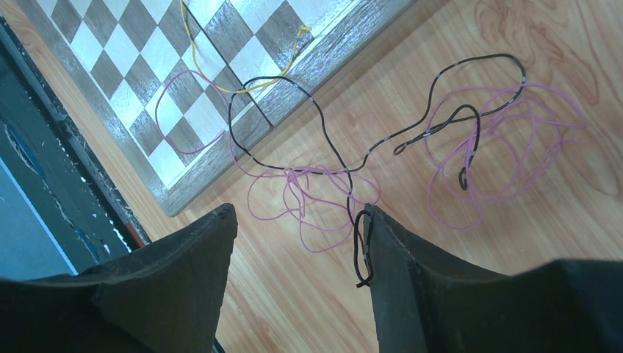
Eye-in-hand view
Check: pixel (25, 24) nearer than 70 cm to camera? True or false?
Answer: True
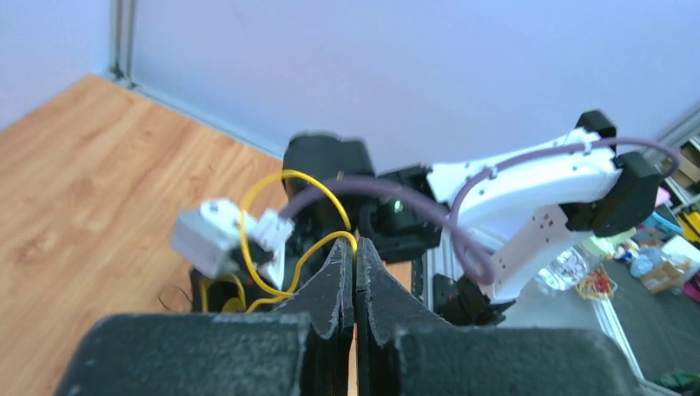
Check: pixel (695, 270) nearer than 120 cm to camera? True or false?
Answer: False
